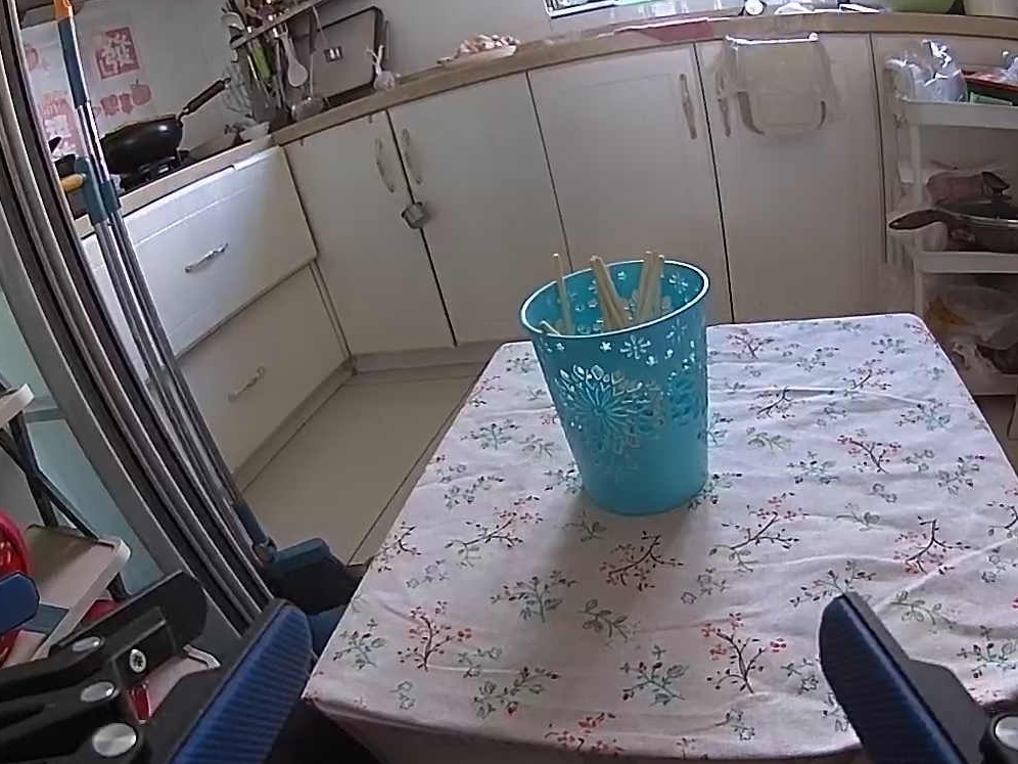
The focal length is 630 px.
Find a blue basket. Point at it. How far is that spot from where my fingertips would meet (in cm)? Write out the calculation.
Where the fingertips would meet: pixel (573, 602), depth ≈ 12.9 cm
Blue basket: pixel (631, 394), depth ≈ 40.4 cm
Ahead = object depth − fingertip depth = 40.4 − 12.9 = 27.5 cm
Right of the fingertips ≈ 4.0 cm
Down from the fingertips ≈ -5.9 cm
Distance = √(ahead² + right² + down²) = √(27.5² + 4.0² + (-5.9)²) = 28.4 cm
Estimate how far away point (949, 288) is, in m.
1.058
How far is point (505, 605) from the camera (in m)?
0.416
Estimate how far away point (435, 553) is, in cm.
47.3
